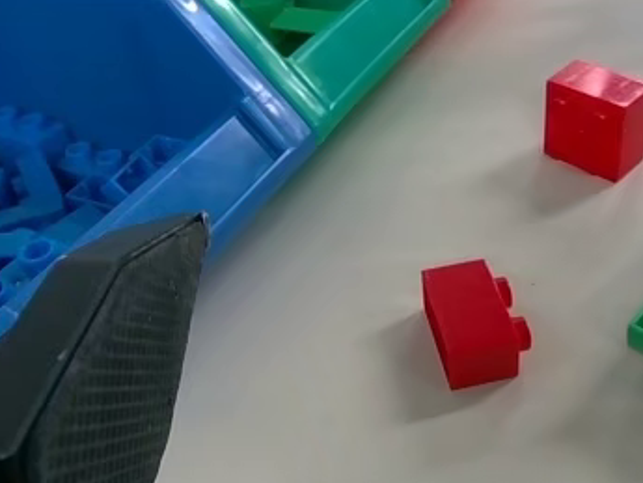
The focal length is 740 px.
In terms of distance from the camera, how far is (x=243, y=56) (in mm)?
239

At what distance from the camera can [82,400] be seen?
68 mm

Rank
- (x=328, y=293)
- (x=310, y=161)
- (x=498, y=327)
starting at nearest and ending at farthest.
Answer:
(x=498, y=327), (x=328, y=293), (x=310, y=161)

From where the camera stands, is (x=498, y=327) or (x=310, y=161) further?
(x=310, y=161)

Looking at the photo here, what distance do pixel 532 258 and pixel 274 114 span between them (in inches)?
3.71

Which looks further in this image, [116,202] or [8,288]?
[116,202]

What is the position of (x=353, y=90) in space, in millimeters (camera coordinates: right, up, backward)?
(12, 55, -265)

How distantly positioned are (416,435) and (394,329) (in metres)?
0.04

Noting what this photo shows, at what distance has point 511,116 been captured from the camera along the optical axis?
0.952 ft

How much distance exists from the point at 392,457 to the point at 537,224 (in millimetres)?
96

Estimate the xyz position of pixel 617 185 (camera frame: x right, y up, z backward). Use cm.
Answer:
(10.4, 2.0, -24.9)

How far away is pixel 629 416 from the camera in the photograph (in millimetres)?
181

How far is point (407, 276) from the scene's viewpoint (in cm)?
23.2

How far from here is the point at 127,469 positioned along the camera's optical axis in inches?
3.01

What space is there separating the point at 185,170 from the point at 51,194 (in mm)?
71

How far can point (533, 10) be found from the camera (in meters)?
0.36

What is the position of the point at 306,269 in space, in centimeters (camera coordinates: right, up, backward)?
(-0.4, -0.9, -24.3)

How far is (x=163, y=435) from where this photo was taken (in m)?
0.09

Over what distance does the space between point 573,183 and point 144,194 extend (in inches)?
5.74

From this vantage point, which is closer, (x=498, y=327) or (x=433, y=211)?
(x=498, y=327)

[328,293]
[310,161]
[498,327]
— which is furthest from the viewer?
[310,161]

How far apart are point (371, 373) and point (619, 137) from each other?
11.7 centimetres

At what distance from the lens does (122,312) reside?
0.246ft
